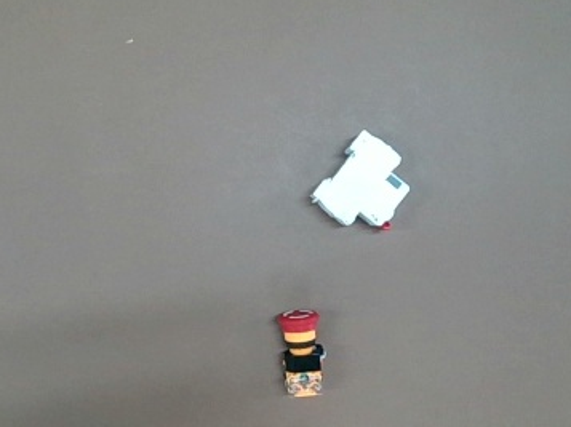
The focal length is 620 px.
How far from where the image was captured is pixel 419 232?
599mm

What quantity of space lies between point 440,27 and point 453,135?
9.9 centimetres

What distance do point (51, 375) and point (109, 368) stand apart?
2.24 inches

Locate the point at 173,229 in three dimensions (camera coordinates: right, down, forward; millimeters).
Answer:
(-107, 16, 586)

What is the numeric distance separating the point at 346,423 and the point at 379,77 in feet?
1.087

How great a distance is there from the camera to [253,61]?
0.593 metres

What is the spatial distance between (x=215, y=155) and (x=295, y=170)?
0.077 m

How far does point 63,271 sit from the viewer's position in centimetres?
57.9

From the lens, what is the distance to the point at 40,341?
22.68 inches

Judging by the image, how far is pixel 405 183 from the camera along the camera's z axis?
59.9cm

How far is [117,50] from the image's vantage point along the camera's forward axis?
586 millimetres

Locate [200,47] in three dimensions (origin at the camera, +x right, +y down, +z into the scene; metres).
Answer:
(-0.080, -0.154, 0.590)

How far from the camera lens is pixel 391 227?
1.960 feet

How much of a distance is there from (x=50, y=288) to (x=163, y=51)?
249mm

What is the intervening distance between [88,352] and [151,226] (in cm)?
13.7

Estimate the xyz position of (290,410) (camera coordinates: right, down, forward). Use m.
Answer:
(0.005, 0.192, 0.589)

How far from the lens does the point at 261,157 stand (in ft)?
1.942

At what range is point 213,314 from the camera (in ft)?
1.924
